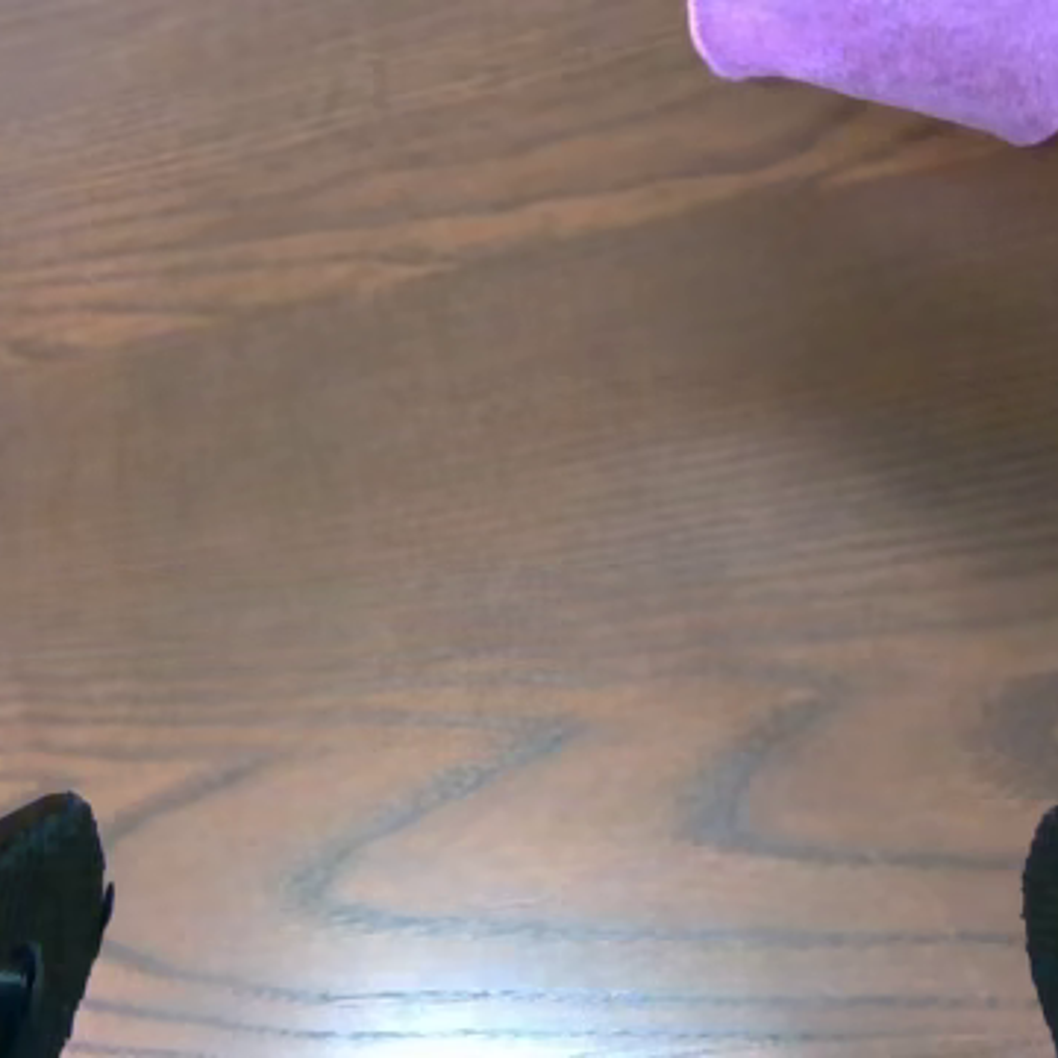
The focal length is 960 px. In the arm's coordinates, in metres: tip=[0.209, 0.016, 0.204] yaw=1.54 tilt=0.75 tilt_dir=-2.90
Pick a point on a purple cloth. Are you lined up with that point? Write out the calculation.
Purple cloth: pixel (994, 63)
Spot straight below the gripper: (723, 829)
Gap right in the picture ≈ 0.096 m
Gap up in the picture ≈ 0.226 m
Picture right, in the arm's axes = (cos(yaw), sin(yaw)) = (cos(1.54), sin(1.54)) = (0.031, 1.000)
Picture up, in the arm's axes = (-sin(yaw), cos(yaw)) = (-1.000, 0.031)
Move = gap right * picture right + gap up * picture up = 0.096 * (0.031, 1.000) + 0.226 * (-1.000, 0.031) = (-0.223, 0.103) m
Target = tip + move = (0.209, 0.016) + (-0.223, 0.103) = (-0.014, 0.119) m
Length of the move = sqrt((-0.223)^2 + 0.103^2) = 0.246 m
Lined up (within 0.02 m)? 0.246 >= 0.02, so no
